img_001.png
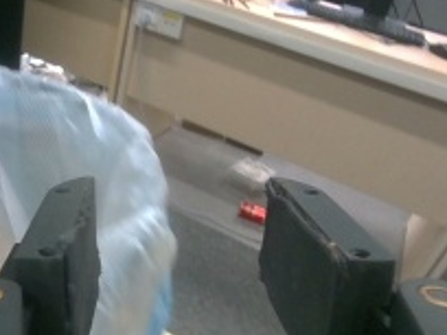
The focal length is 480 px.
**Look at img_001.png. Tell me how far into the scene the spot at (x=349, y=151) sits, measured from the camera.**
roughly 1.52 meters

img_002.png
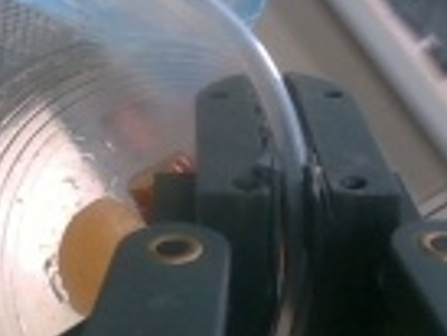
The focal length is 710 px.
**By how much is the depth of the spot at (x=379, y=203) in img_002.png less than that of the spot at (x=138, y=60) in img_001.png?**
1.57 meters

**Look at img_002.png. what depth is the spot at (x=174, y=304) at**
roughly 0.06 meters

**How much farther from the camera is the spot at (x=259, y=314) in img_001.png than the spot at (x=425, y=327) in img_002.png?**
1.39 meters

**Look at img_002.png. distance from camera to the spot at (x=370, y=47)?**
roughly 1.49 meters

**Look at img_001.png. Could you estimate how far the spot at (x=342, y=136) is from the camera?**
roughly 1.50 meters

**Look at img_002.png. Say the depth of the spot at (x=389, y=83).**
roughly 1.51 meters

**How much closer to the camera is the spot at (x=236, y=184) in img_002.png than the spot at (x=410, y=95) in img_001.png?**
1.31 meters

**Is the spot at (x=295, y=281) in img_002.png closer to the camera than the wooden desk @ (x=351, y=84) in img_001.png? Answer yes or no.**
yes

